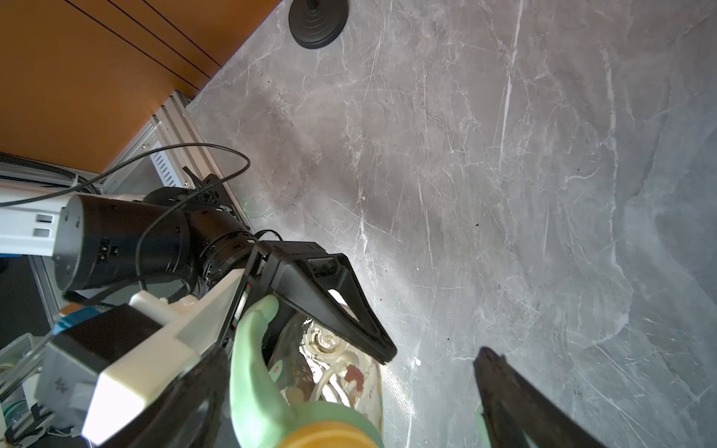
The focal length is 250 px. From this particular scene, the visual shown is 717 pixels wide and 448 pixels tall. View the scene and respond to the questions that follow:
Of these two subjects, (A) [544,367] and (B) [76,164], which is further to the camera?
(B) [76,164]

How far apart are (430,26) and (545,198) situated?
12.09 inches

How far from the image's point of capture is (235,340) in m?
0.116

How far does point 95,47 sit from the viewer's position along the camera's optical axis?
42.7 centimetres

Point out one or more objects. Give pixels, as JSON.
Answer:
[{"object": "collar", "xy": [330, 436]}]

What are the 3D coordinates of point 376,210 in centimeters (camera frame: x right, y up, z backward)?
(4.2, 1.4, -41.4)

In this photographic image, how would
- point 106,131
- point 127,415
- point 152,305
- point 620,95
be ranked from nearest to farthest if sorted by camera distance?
1. point 127,415
2. point 152,305
3. point 620,95
4. point 106,131

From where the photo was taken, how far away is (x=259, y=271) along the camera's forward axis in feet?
0.538

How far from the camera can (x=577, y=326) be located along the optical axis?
12.92 inches

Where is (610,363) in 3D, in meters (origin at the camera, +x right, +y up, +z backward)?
(0.327, -0.170, -0.316)

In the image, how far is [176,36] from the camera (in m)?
0.479

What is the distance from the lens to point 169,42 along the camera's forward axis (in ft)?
1.573

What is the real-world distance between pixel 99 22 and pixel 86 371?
22.32 inches

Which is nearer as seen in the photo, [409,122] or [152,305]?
[152,305]

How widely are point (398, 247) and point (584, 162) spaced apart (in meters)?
0.273

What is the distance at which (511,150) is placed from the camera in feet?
1.197

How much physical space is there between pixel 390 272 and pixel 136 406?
13.43 inches

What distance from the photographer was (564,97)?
35.1 cm
